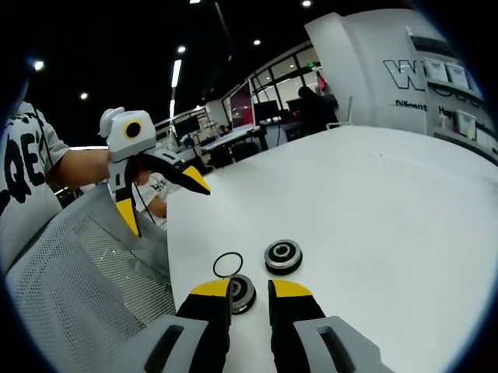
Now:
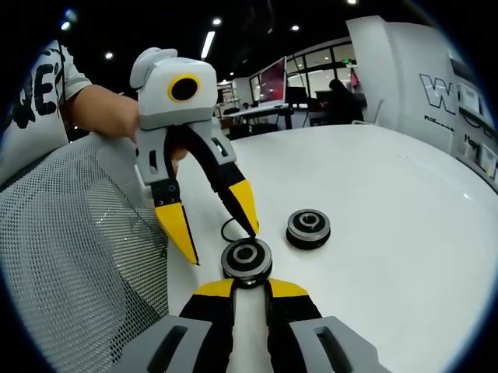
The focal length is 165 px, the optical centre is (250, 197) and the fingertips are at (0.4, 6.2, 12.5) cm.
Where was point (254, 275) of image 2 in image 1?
[241, 303]
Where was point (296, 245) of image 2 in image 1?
[274, 272]
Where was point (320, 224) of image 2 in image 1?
[292, 252]
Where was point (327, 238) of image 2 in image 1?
[301, 260]
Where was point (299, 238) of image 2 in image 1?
[276, 267]
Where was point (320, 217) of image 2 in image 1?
[291, 246]
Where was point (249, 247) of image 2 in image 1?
[234, 283]
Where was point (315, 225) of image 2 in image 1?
[287, 254]
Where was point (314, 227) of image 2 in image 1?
[287, 255]
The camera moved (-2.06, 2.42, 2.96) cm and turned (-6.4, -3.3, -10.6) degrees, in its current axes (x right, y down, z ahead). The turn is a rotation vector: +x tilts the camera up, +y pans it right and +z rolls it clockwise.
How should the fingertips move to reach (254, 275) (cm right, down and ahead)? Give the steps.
Match in image 1: (241, 303)
Lens distortion: too large to triangulate
Depth by eye ~ 11.1 cm
Right of the camera ~ 0.3 cm
Down from the camera ~ 5.7 cm
Offset = (right, down, depth) - fingertips = (0.3, 5.7, 11.1) - (0.4, 6.2, 12.5) = (-0.1, -0.5, -1.4) cm
If I closed now, would that point be between the fingertips? yes
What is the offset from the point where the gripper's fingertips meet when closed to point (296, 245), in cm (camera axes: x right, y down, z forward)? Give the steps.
Match in image 1: (274, 272)
Lens distortion: small
Corrected for the turn = (274, 272) rotated by (6.4, 3.3, 10.6) degrees = (270, 255)
Parallax in x = 270 - 296 = -26 px
Pixels from centre = 270 - 250 = 20 px
Depth = (focal length * move right - pixels from centre * move ahead) / parallax = (165 * (-2.06) - 20 * 2.96) / (-26) = (-339.9 - 59.2) / (-26) = -399.1 / (-26) = 15.4 cm
Right of the camera ~ 4.5 cm
Down from the camera ~ 4.7 cm
Offset = (right, down, depth) - fingertips = (4.5, 4.7, 15.4) - (0.4, 6.2, 12.5) = (4.1, -1.5, 2.9) cm
If I closed now, would that point be between the fingertips? no
